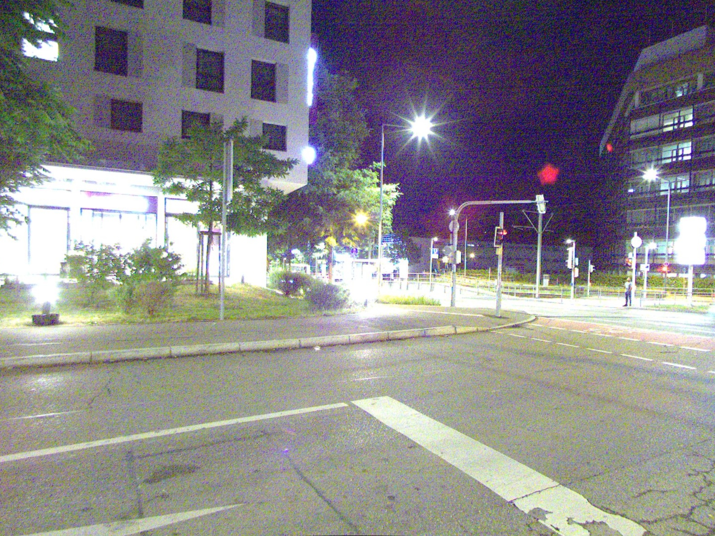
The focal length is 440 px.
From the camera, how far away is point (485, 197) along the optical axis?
76.2 ft

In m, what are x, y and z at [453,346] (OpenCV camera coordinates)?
(1.78, 1.40, 8.11)

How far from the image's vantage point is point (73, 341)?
6.73 meters

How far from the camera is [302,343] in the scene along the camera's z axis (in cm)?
796

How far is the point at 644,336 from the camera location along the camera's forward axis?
10.4 m

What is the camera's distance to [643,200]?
57114 millimetres

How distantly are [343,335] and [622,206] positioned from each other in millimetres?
62243

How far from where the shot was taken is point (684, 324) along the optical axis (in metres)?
13.4

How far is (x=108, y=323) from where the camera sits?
8.07 m

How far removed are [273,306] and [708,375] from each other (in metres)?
9.32

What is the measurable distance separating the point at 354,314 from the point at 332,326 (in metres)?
1.94

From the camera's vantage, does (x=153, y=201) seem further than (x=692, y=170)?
No

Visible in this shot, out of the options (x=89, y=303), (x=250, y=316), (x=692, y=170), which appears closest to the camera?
(x=250, y=316)

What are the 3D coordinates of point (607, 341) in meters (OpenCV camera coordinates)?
(5.38, 1.51, 9.49)

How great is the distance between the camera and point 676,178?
177ft

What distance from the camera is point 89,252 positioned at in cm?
1121

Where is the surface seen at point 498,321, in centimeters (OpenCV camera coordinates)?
(410, 149, 1279)

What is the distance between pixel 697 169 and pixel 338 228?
47.1m

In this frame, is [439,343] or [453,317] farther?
[453,317]

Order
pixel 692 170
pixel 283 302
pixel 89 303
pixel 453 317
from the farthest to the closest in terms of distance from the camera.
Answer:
1. pixel 692 170
2. pixel 283 302
3. pixel 453 317
4. pixel 89 303

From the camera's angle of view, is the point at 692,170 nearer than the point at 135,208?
No

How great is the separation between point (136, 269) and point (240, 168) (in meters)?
4.71

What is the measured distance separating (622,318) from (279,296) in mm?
11814
